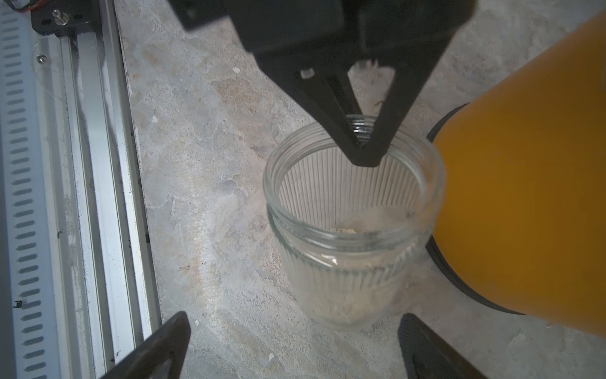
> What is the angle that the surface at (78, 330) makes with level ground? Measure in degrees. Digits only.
1
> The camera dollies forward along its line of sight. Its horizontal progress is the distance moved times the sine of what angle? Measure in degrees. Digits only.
13
